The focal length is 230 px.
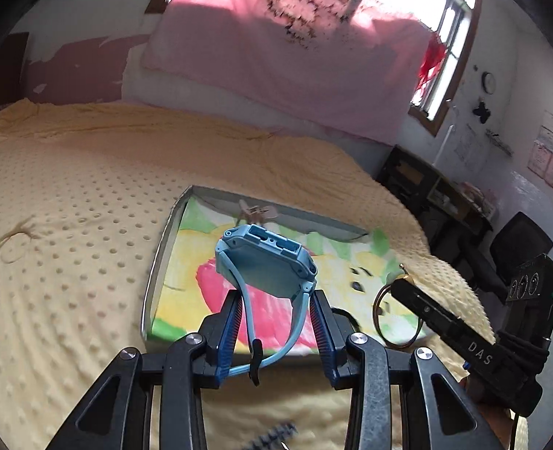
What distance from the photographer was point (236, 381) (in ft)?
0.45

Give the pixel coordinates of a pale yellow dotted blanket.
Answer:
(78,204)

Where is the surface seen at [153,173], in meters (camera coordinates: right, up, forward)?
(-0.212, 0.091, 0.342)

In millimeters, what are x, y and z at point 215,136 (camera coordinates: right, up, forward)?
(-239, 350, 821)

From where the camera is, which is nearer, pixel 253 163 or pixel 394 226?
pixel 394 226

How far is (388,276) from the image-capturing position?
344 mm

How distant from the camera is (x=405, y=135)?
1110mm

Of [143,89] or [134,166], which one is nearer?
[134,166]

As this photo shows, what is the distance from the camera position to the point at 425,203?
3.090 ft

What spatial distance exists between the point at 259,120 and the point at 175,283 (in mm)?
942

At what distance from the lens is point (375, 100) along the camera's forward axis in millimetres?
956

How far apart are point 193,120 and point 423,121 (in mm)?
1307

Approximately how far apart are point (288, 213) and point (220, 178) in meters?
0.26

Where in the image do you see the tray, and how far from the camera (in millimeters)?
(159, 262), 180 millimeters

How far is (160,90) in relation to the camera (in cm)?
79.1

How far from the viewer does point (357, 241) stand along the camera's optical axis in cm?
41.5

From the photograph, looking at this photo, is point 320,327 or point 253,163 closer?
point 320,327

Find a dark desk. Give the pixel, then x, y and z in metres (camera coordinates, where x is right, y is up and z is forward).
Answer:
(426, 189), at (0.719, 0.181, 0.905)

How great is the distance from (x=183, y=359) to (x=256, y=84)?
104.7cm

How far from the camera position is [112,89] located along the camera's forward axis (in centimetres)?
71.5

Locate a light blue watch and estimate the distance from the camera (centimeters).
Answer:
[265, 259], 11.4 centimeters
